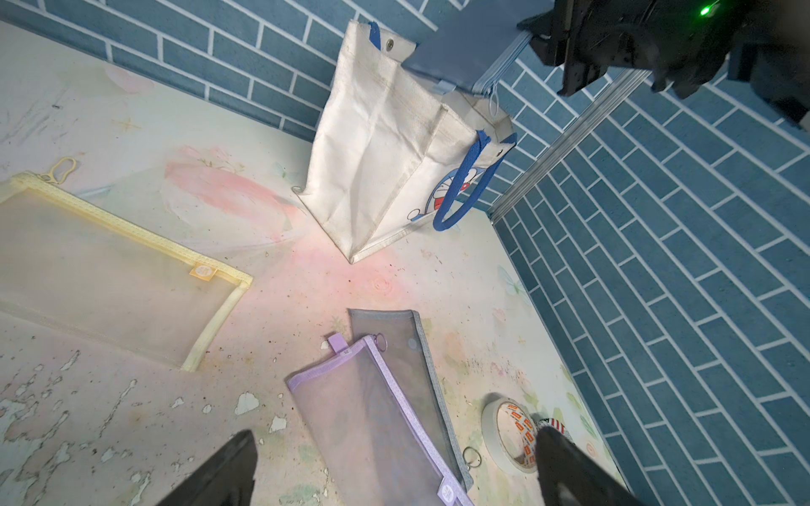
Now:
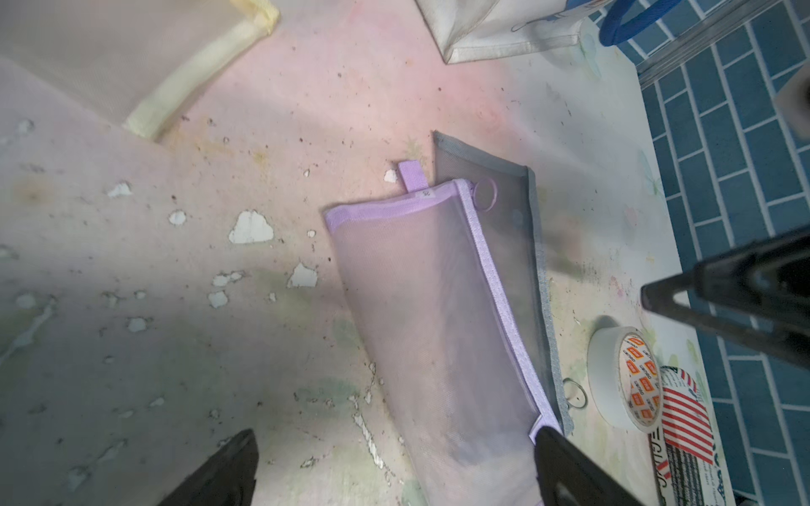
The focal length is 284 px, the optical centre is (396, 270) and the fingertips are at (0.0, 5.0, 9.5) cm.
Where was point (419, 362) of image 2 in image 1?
[356, 460]
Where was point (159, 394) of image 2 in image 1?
out of view
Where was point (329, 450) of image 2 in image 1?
out of view
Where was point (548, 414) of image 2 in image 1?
[449, 476]
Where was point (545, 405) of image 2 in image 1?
[446, 470]
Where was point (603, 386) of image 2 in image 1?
[495, 447]
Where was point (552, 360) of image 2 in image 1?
[450, 437]
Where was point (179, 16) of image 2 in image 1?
[203, 299]
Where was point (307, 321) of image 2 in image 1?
[282, 451]
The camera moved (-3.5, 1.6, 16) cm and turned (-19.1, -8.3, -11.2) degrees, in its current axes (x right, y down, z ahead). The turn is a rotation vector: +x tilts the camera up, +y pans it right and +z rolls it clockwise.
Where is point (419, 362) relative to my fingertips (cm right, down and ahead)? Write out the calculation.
Match in image 1: (356, 460)
Lens distortion: small, but non-square pixels can throw off triangulation
Estimated depth ≈ 18.3 cm
Right of the camera ≈ 1.5 cm
Down from the camera ≈ 5.5 cm
Offset = (right, down, depth) − fingertips = (1.5, 5.5, 18.3) − (0.0, 5.0, 9.5) = (1.5, 0.5, 8.8) cm
Between the fingers? no
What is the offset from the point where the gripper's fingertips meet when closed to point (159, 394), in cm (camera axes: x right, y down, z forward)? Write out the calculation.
Match in image 1: out of view, so can't triangulate
Estimated depth ≈ 12.0 cm
Right of the camera ≈ -10.0 cm
Down from the camera ≈ 4.9 cm
Offset = (right, down, depth) − fingertips = (-10.0, 4.9, 12.0) − (0.0, 5.0, 9.5) = (-10.0, -0.1, 2.5) cm
Between the fingers? no
